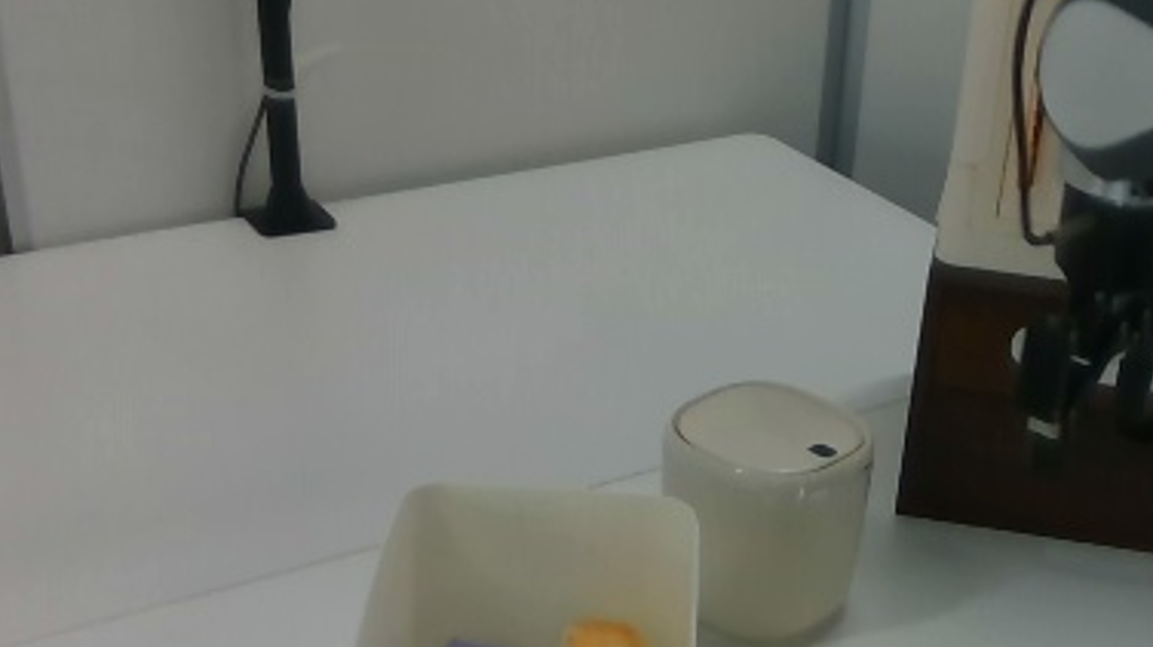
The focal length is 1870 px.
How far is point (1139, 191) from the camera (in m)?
0.99
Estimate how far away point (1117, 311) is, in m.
1.06
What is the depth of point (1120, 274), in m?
1.03
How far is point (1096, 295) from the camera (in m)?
1.04
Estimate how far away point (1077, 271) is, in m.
1.04
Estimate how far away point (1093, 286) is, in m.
1.03
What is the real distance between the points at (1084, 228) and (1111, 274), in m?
0.03
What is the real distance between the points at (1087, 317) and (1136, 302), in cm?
4.7
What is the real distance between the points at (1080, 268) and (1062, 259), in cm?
1.6
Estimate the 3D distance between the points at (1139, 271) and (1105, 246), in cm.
2.4
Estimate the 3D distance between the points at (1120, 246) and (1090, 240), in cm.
1.8
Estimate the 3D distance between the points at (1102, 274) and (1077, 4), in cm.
20.6
